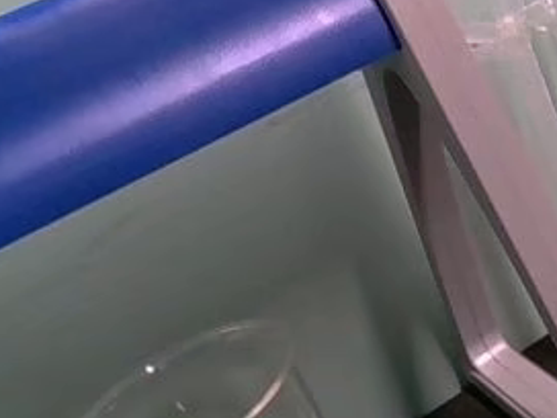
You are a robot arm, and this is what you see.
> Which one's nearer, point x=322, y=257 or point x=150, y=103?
Point x=150, y=103.
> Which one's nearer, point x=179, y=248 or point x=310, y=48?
Point x=310, y=48.
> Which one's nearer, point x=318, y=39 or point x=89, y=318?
Point x=318, y=39.
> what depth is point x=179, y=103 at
28.3 centimeters.
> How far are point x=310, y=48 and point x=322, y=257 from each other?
19.1 centimeters.
